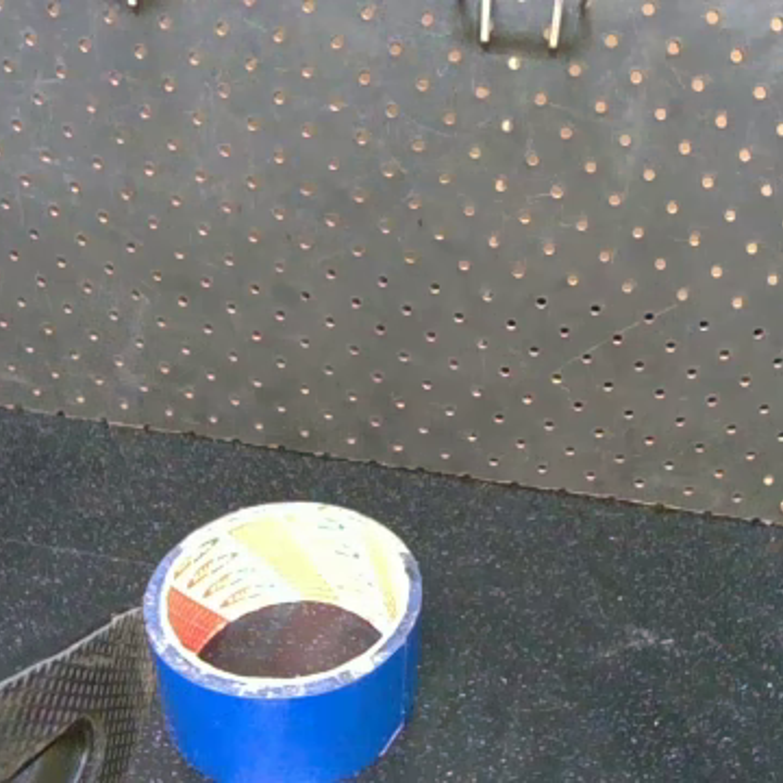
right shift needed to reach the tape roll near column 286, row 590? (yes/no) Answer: no
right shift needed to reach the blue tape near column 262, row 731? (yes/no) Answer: no
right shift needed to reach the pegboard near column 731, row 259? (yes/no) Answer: yes
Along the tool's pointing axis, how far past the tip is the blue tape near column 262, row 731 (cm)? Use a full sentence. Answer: Measured along the approach axis, the fingertips are short of the blue tape near column 262, row 731 by 6.5 cm.
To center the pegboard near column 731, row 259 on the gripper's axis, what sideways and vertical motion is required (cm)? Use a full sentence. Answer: The in-plane displacement from the gripper axis to the pegboard near column 731, row 259 amounts to 10.5 cm right and 2.3 cm down.
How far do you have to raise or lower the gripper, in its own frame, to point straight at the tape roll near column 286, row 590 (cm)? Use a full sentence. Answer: The TCP, moving up or down in gripper coordinates to center on the tape roll near column 286, row 590, needs to go 13.7 cm down.
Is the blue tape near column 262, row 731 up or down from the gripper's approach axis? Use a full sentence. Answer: To aim directly at the blue tape near column 262, row 731, the end effector must shift, in its own frame, down.
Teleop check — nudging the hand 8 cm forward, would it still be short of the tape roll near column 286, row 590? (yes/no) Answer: yes
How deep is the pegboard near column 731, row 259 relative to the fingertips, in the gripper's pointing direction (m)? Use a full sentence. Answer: The forward distance from the fingertips along the tool axis to the pegboard near column 731, row 259 is 0.239 m.
